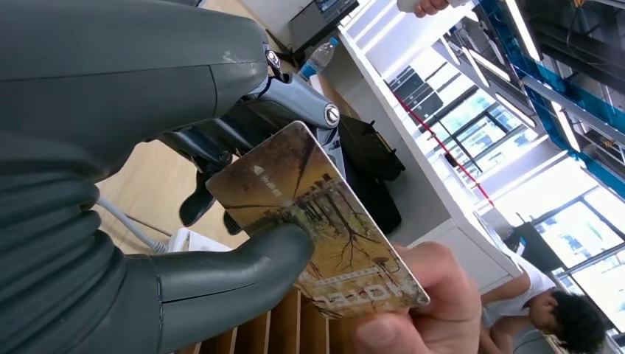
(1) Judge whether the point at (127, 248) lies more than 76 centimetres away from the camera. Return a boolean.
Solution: False
